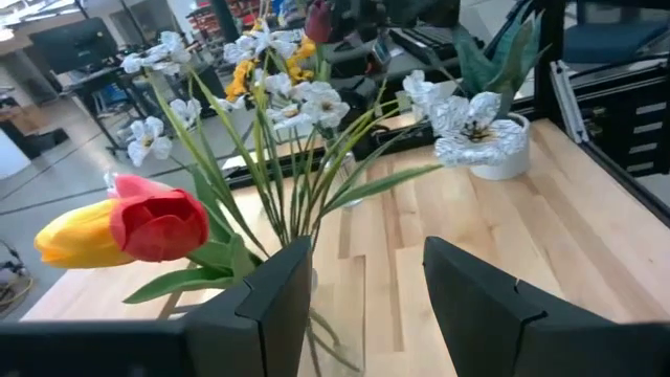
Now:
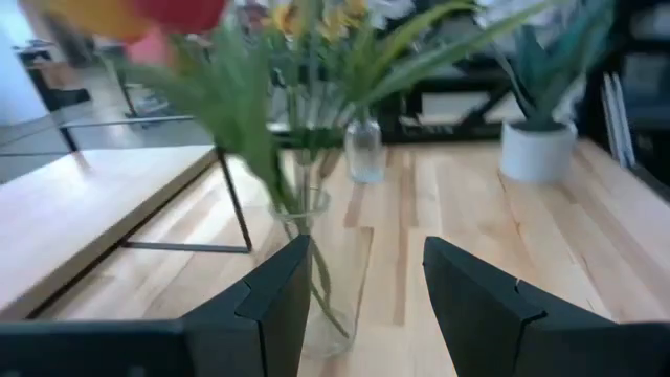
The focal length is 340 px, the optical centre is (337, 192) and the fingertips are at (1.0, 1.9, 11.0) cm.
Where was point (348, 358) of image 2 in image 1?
out of view
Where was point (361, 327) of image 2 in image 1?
[369, 359]
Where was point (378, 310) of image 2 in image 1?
[380, 341]
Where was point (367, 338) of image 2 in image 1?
[375, 369]
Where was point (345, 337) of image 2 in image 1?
[357, 372]
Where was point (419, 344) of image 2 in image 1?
[419, 367]
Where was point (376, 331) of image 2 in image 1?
[381, 359]
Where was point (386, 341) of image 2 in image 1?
[392, 368]
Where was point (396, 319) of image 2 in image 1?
[396, 347]
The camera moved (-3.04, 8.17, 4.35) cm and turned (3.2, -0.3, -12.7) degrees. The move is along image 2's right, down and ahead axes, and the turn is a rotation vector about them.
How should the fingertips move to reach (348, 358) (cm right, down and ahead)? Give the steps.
In image 1: out of view, so can't triangulate
Estimated depth ≈ 30.7 cm
Right of the camera = (x - centre x) · depth / focal length = (348 - 337) · 30.7 / 340 = 1.0 cm
Down from the camera = (y - centre y) · depth / focal length = (358 - 192) · 30.7 / 340 = 15.0 cm
From the fingertips = (right, down, depth) - fingertips = (1.0, 15.0, 30.7) - (1.0, 1.9, 11.0) = (0.0, 13.1, 19.7) cm
Between the fingers? no
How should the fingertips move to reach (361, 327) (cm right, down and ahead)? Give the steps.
In image 1: (369, 359)
Lens distortion: small
Corrected for the turn = (369, 359) rotated by (-3.2, 0.3, 12.7) degrees = (331, 386)
Parallax in y = 386 - 327 = 59 px
Pixels from centre = 386 - 192 = 194 px
Depth = (focal length · move down - pixels from centre · move ahead) / parallax = (340 · 8.17 - 194 · 4.35) / 59 = (2777.8 - 843.9) / 59 = 1933.9 / 59 = 32.8 cm
Right of the camera = (x - centre x) · depth / focal length = (361 - 337) · 32.8 / 340 = 2.3 cm
Down from the camera = (y - centre y) · depth / focal length = (327 - 192) · 32.8 / 340 = 13.0 cm
From the fingertips = (right, down, depth) - fingertips = (2.3, 13.0, 32.8) - (1.0, 1.9, 11.0) = (1.3, 11.1, 21.8) cm
Between the fingers? no
